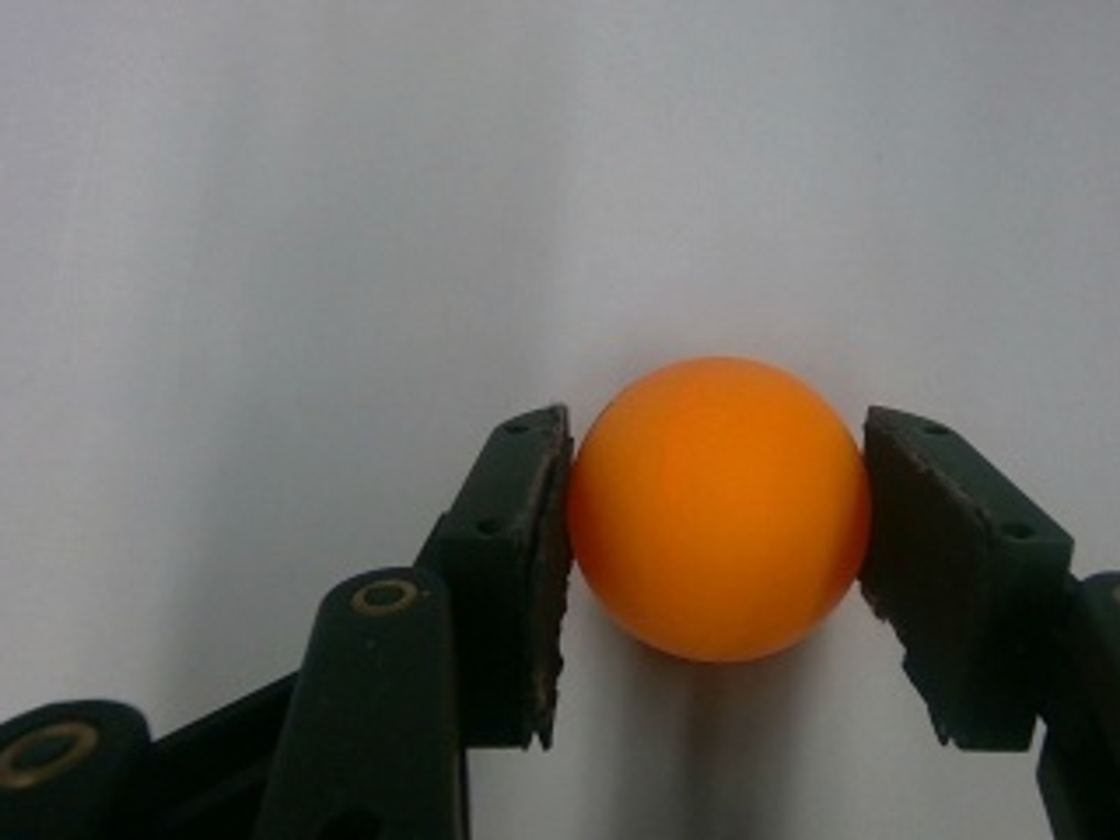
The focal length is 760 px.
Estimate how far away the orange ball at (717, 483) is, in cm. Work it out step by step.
Physical size ≈ 3.3 cm
Edge pixels: (717, 358), (717, 659)
Size in pixels = 659 - 358 = 301 px
Depth = focal length × physical size / size in pixels = 760 × 3.3 / 301 = 8.3 cm
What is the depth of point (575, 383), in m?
0.130
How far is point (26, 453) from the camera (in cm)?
13.1
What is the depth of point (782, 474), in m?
0.077
